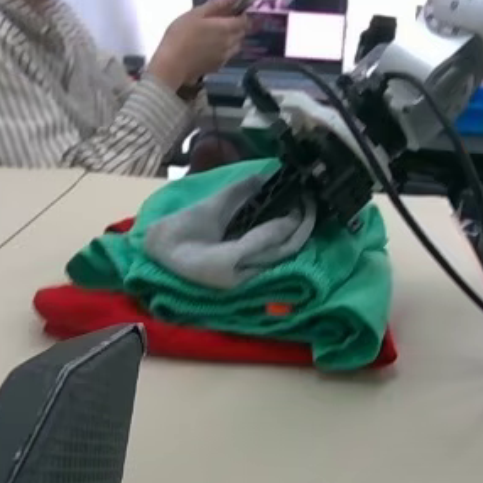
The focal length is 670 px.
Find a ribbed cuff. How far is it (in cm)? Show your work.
Position in the image: (154, 103)
Edge pixels: (133, 88), (182, 132)
Span in pixels = √((182 - 133)² + (132 - 88)²) = 66 px
Physical span ≈ 8.4 cm
Depth = focal length × physical span / span in pixels = 670 × 8.4 / 66 = 85.3 cm
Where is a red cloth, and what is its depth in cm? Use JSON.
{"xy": [71, 309], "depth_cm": 40.8}
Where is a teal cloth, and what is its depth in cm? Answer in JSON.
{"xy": [335, 287], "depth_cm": 40.6}
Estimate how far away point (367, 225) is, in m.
0.46
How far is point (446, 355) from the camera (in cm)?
41.3
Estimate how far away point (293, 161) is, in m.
0.40
